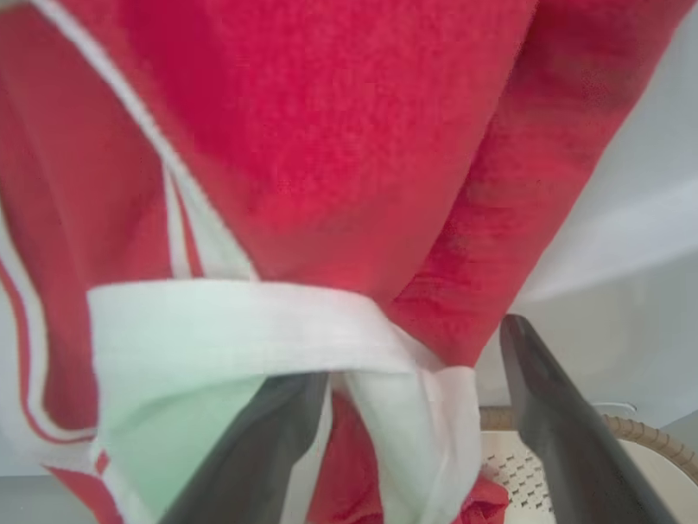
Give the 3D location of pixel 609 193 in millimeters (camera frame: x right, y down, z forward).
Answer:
(74, -20, 112)

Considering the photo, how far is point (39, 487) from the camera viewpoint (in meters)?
0.300

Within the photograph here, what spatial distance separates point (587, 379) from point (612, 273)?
0.341 feet

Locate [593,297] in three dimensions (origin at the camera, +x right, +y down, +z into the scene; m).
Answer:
(0.084, 0.012, 0.136)

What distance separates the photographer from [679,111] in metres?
0.095

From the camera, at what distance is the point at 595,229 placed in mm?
118

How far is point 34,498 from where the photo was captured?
29.6cm

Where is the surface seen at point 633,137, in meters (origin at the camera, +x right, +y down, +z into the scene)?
(0.074, -0.033, 0.101)

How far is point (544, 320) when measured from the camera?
149 millimetres

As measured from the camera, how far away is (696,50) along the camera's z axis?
8.4 cm

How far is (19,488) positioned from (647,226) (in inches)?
15.15

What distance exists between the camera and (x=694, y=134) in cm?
9.8

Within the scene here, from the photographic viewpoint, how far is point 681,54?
8.5 cm

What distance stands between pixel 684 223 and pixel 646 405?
0.191m

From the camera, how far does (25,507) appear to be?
11.51 inches
